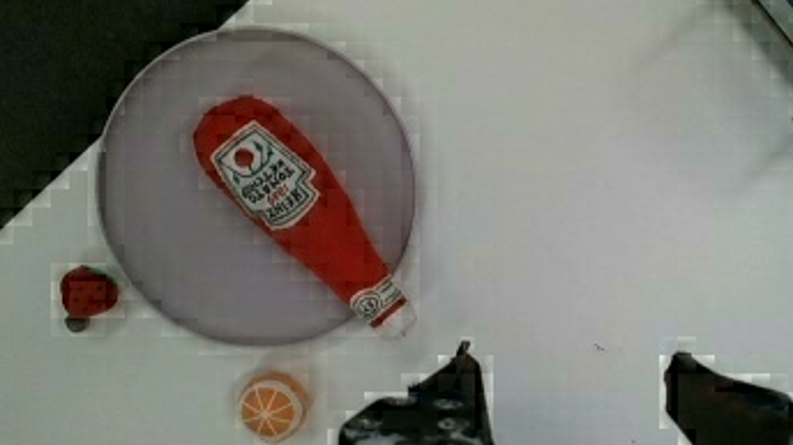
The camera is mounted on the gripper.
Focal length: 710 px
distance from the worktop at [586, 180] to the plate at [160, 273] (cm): 34
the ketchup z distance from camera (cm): 51
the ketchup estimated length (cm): 21
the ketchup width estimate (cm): 6
